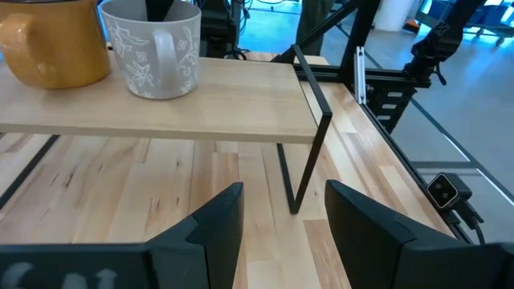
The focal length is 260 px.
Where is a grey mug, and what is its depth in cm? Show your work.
Position in the image: (157, 50)
Opposite edges: (112, 50), (199, 50)
Size in the image = 199 - 112 = 87 px
Physical size: about 9.1 cm
Depth = focal length * physical size / size in the image = 260 * 9.1 / 87 = 27.2 cm
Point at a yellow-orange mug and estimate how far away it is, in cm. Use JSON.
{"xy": [50, 43], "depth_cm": 26.2}
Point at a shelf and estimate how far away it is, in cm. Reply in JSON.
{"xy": [242, 105], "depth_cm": 32.3}
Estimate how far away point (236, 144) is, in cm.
49.1
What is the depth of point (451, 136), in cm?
223.7
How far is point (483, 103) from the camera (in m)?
2.829
